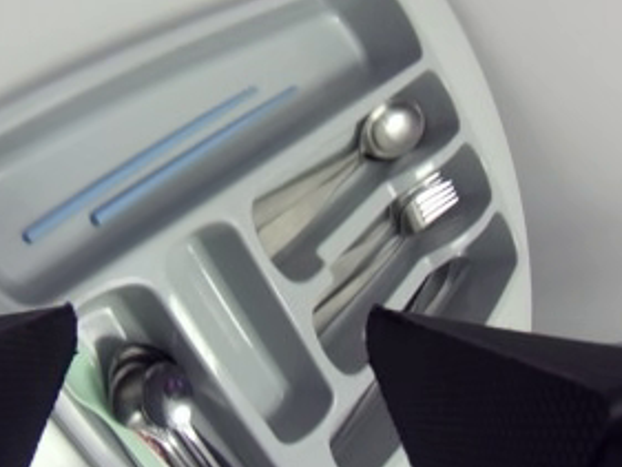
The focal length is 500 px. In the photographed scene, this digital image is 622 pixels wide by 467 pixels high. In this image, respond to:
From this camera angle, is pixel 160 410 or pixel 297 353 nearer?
pixel 160 410

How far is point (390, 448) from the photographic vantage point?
29.5 cm

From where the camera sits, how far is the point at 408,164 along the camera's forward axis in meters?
0.37

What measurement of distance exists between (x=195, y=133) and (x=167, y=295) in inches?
4.31

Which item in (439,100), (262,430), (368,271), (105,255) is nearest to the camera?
(105,255)

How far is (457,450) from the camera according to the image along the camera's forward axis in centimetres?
8.3

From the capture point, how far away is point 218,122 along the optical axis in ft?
0.97

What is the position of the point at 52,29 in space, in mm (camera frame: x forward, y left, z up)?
(231, 138, 110)

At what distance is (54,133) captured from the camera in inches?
8.70

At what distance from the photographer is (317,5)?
34.6cm

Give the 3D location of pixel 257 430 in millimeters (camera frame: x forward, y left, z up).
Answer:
(237, 24, -99)

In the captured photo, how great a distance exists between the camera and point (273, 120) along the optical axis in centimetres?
32.6

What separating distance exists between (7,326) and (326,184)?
0.901 feet

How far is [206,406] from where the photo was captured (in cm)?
24.2

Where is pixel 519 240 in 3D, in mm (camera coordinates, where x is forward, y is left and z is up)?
(424, -187, -9)

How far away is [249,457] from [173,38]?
0.22 metres

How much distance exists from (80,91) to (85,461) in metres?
0.18

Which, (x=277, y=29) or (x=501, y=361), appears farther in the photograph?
(x=277, y=29)

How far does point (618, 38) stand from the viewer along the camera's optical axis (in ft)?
1.60

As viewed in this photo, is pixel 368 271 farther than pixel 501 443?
Yes

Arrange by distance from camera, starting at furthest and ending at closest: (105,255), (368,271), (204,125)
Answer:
(368,271) → (204,125) → (105,255)

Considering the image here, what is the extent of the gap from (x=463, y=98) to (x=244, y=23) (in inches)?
12.88

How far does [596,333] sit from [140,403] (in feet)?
2.61
